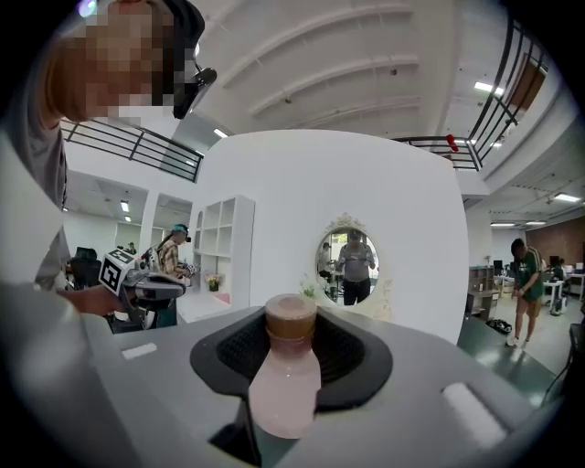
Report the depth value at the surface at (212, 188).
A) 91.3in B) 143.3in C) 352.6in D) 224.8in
A
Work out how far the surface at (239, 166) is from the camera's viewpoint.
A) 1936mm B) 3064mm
A
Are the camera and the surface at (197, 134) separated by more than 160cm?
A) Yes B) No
A
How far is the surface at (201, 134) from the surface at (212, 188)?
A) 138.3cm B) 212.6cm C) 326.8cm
C
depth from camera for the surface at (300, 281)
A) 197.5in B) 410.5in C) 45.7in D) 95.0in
C
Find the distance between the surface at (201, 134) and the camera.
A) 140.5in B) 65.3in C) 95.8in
A
